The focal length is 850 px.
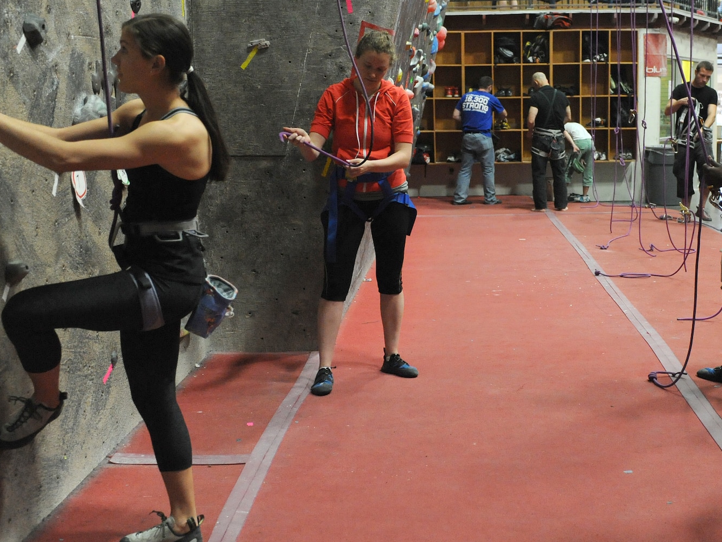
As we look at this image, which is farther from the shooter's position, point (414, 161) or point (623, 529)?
point (414, 161)

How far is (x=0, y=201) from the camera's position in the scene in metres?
2.28

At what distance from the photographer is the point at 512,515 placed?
2492 mm

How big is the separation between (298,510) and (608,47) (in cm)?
1017

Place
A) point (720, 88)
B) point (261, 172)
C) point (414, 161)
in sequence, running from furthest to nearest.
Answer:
point (720, 88)
point (414, 161)
point (261, 172)

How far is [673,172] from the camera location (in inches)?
351

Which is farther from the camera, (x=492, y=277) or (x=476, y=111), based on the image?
(x=476, y=111)

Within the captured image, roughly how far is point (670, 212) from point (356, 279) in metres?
5.57

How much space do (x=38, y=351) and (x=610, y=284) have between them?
4.40 metres

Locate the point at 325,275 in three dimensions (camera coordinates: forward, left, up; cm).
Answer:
(371, 15, -2)

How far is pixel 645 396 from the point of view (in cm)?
349

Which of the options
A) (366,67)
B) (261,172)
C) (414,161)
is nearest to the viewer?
(366,67)

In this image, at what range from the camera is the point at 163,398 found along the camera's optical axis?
7.37 ft

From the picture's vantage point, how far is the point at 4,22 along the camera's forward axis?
225 centimetres

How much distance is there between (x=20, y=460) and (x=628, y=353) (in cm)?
285

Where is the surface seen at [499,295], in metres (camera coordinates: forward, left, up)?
(5.52, -0.91, -0.16)

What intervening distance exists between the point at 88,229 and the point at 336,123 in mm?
1218

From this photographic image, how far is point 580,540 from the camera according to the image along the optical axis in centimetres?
233

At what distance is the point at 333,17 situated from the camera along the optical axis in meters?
3.93

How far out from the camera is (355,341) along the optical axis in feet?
14.9

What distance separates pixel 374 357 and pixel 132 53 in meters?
2.42

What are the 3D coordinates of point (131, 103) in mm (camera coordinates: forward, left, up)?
(2374, 624, 457)

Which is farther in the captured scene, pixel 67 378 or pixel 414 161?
pixel 414 161
